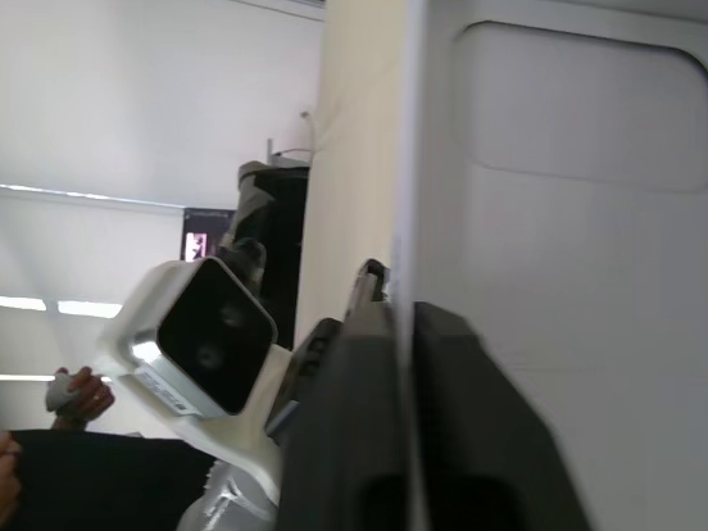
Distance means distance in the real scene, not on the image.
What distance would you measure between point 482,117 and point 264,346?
0.110 metres

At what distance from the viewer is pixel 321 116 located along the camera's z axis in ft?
2.271

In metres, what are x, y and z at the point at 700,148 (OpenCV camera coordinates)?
(0.124, -0.042, 0.180)

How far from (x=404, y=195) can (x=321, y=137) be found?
2.036ft

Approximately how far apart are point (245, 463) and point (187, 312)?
2.38 inches

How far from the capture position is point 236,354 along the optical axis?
17.3 cm

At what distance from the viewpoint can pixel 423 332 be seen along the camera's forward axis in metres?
0.079

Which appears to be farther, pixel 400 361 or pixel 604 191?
pixel 604 191

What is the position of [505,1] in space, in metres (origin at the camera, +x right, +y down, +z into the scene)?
(0.055, -0.095, 0.182)

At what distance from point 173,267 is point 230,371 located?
1.75 inches

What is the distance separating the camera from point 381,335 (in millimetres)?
78

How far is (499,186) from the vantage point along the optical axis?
16.3cm

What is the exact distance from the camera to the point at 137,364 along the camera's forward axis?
0.511 feet

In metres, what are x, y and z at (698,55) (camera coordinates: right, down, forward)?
(0.128, -0.078, 0.188)

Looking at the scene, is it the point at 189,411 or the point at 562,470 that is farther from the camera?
the point at 189,411

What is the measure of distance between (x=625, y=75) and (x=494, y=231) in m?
0.084

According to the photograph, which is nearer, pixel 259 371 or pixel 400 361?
pixel 400 361

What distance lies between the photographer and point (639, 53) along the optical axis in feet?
0.615

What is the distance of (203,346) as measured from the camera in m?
0.163

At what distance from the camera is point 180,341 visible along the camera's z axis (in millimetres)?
157

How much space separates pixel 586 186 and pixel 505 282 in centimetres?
4.7
